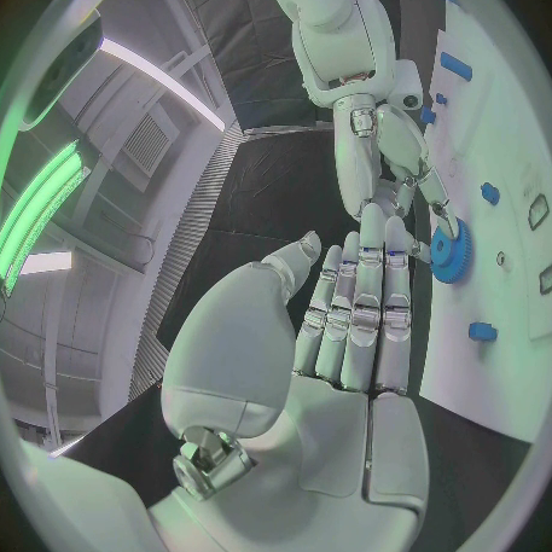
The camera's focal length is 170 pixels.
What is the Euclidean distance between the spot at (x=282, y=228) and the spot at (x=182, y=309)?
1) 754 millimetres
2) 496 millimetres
1) 754 millimetres

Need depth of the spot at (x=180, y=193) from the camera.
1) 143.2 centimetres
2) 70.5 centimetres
1) 143.2 centimetres

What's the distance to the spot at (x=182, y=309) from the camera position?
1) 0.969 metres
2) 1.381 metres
1) 0.969 metres

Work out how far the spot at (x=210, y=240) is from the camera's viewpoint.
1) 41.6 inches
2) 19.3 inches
1) 41.6 inches

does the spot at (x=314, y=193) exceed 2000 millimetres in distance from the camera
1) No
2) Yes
1) No

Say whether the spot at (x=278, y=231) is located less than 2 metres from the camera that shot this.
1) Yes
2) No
1) Yes

